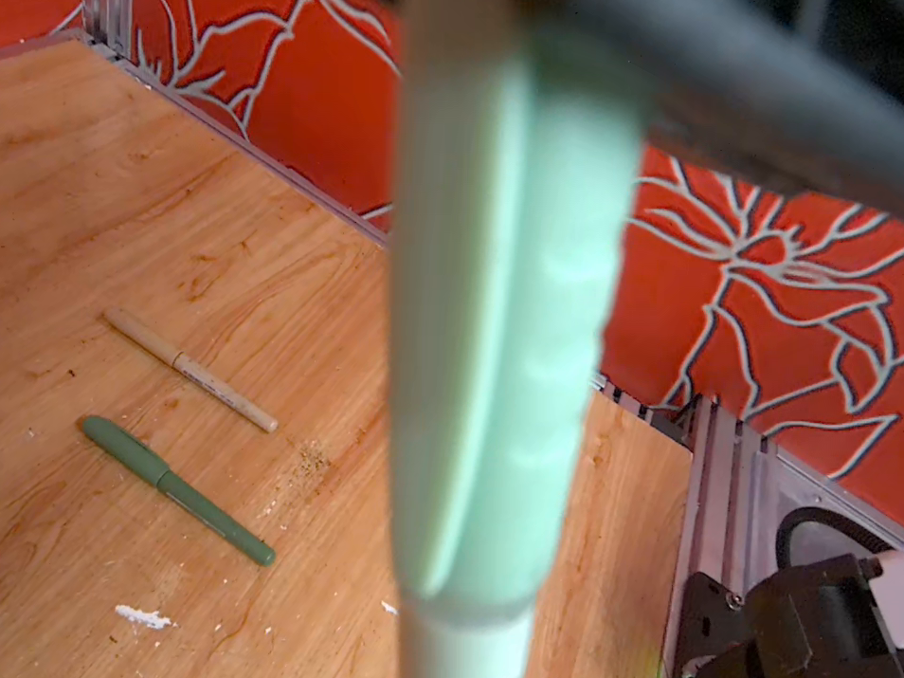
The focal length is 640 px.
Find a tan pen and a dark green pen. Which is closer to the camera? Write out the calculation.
Tan pen: pixel (120, 318), depth ~ 44.2 cm
Dark green pen: pixel (126, 448), depth ~ 38.4 cm
Depths: 38.4 < 44.2
Closer to the camera: dark green pen
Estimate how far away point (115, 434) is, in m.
0.39
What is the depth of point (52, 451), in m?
0.38
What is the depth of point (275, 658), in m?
0.35
